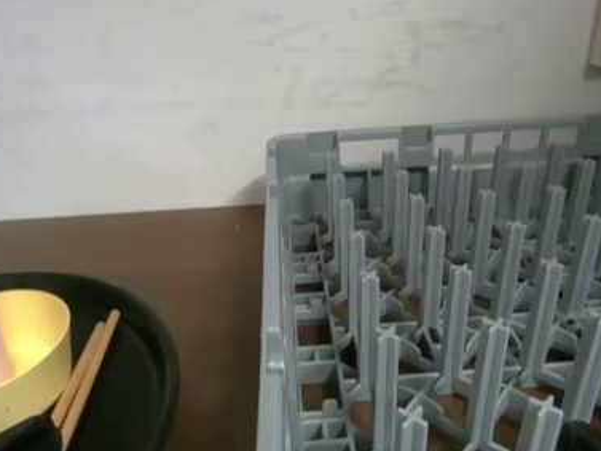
In a list sorted by increasing x-coordinate, would an object exactly at the image centre come before or after the black tray at (126, 421)? after
To centre the black tray at (126, 421) in the photo, should the camera be panned left or right? left
